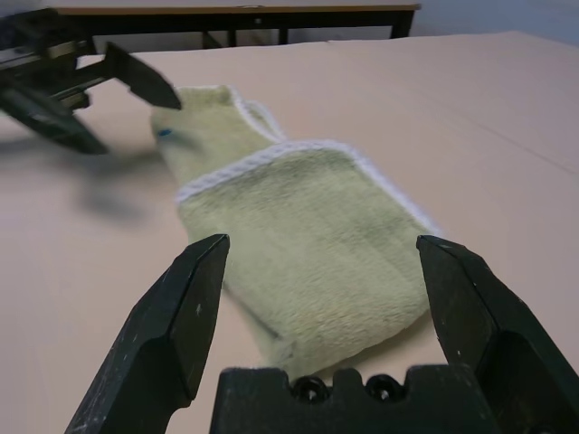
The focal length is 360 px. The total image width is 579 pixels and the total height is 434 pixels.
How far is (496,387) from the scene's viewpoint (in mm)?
81

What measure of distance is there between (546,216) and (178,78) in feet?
1.496

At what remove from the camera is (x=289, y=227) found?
0.220 meters

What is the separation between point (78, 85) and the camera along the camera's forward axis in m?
0.265

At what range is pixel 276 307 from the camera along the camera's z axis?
6.89 inches

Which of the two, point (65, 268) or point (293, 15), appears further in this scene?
point (293, 15)

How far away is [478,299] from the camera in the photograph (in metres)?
0.086

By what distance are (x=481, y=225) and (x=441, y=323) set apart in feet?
0.684

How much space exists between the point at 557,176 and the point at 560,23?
3.399 feet

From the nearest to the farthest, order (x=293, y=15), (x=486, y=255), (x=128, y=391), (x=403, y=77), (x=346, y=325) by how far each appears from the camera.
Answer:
(x=128, y=391)
(x=346, y=325)
(x=486, y=255)
(x=403, y=77)
(x=293, y=15)

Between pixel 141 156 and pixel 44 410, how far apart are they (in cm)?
22.1

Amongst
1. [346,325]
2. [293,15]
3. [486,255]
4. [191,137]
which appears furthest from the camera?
[293,15]

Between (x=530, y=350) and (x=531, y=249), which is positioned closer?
(x=530, y=350)

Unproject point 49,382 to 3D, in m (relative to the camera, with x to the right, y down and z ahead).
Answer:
(-0.111, 0.076, 0.165)

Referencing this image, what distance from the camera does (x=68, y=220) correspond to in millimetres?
253

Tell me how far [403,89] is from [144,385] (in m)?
0.547

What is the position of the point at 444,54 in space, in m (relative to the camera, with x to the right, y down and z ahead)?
(0.322, -0.339, 0.717)

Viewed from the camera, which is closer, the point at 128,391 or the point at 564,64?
the point at 128,391

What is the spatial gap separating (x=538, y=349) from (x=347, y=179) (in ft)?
0.558

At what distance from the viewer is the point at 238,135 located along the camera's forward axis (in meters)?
0.344

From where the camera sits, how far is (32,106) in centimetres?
21.1

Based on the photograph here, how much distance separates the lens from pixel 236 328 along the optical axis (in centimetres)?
19.6

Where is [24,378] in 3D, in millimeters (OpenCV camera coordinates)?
(-123, 74, 166)
